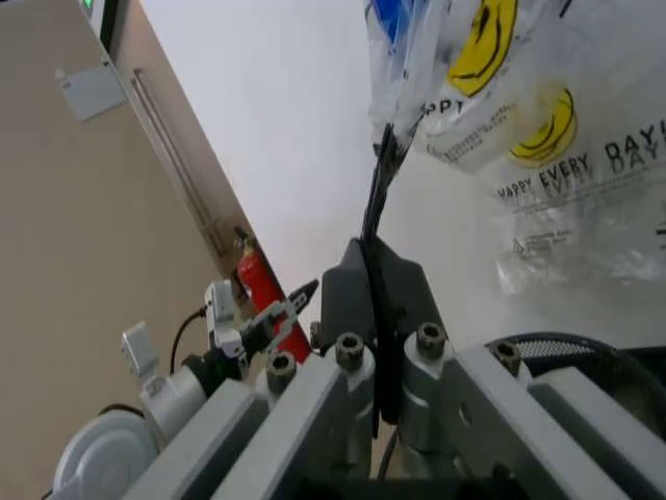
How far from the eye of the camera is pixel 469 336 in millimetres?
688

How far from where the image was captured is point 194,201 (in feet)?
11.248

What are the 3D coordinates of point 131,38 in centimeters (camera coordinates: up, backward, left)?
(146.9, -306.8, 180.3)

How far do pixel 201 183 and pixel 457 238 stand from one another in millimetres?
3064

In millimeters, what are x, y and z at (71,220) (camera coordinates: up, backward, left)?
(123, -1728, 1327)

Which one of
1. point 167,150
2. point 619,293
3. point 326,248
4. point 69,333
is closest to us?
point 619,293

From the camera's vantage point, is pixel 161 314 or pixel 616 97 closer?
pixel 616 97

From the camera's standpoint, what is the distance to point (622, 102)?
1.269 feet

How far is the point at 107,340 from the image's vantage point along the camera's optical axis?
5.648 feet

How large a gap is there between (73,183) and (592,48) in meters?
2.154

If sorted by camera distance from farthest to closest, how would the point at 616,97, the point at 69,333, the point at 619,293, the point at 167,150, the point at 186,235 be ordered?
1. the point at 167,150
2. the point at 186,235
3. the point at 69,333
4. the point at 619,293
5. the point at 616,97

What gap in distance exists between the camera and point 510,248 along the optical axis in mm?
504

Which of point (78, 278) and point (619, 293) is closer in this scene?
point (619, 293)

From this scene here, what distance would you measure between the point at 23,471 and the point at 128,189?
110.4 centimetres

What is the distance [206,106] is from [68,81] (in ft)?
4.905

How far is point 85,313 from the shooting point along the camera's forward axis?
5.543 ft

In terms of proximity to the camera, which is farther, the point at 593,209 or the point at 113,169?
the point at 113,169

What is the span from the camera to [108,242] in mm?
1818

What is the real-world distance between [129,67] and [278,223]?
320.6 centimetres

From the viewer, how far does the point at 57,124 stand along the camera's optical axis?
1.774 metres

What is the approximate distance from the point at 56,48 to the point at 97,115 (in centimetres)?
31.8

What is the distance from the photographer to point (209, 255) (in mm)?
2170

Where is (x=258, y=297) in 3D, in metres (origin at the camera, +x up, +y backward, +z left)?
(-0.107, -1.066, 0.221)
